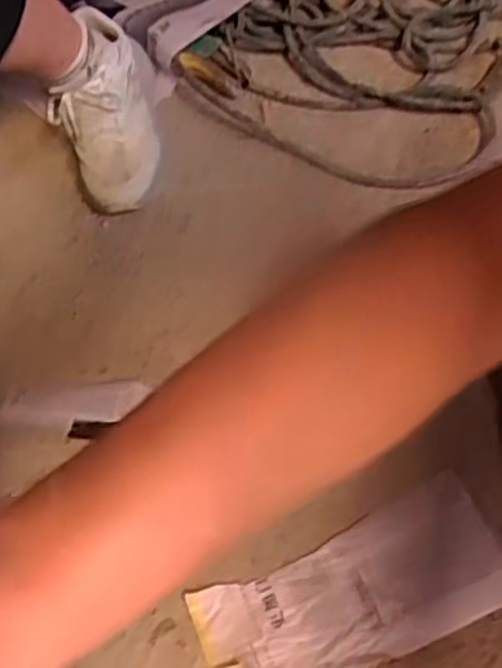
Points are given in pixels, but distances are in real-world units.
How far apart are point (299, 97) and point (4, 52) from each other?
1.259 feet

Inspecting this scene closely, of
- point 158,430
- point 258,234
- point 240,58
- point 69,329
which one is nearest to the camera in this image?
point 158,430

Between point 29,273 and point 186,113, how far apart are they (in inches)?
11.58

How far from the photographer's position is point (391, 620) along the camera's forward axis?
2.224 feet

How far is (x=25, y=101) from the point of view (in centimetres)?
102.1

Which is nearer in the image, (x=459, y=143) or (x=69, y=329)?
(x=69, y=329)

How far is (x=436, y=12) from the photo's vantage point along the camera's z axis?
107.9 cm

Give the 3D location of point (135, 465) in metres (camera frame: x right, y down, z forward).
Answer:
(-0.037, 0.042, 0.255)

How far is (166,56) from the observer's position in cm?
104.1

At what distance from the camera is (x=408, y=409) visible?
0.297m

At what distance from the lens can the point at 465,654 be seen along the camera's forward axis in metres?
0.659

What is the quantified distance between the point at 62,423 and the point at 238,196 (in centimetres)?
35.7

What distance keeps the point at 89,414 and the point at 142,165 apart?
31.6cm

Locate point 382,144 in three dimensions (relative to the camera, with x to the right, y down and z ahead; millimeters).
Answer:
(169, -244, 981)

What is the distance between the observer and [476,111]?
3.203 ft

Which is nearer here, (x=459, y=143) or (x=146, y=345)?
(x=146, y=345)

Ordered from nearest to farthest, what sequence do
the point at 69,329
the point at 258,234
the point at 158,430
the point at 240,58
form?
the point at 158,430 → the point at 69,329 → the point at 258,234 → the point at 240,58

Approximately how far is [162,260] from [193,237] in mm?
53

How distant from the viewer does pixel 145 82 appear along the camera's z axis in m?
0.995

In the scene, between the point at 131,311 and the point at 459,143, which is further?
the point at 459,143

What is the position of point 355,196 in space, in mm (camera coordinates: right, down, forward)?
(129, -171, 950)

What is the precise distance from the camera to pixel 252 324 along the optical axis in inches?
11.38

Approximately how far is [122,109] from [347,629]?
64.2cm
